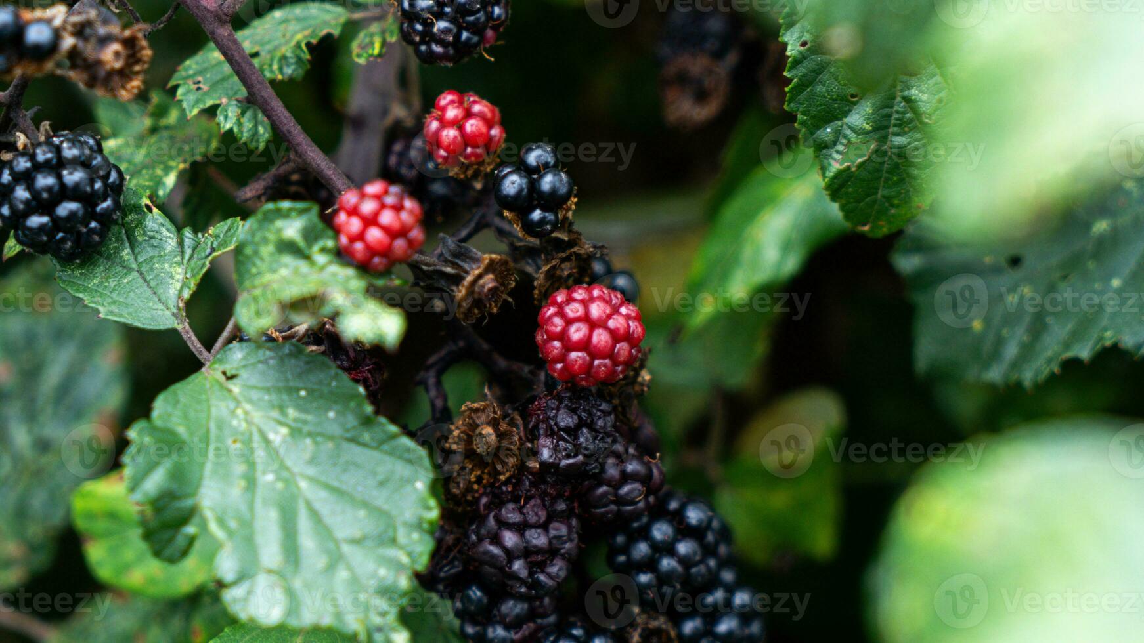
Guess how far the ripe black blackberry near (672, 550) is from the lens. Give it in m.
0.157 m
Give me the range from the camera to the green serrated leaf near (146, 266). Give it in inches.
5.9 in
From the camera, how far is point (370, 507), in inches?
5.2 in
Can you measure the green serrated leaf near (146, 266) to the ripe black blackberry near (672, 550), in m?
0.090 m
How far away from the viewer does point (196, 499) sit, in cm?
13.1 cm
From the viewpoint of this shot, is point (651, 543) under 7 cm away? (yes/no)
no
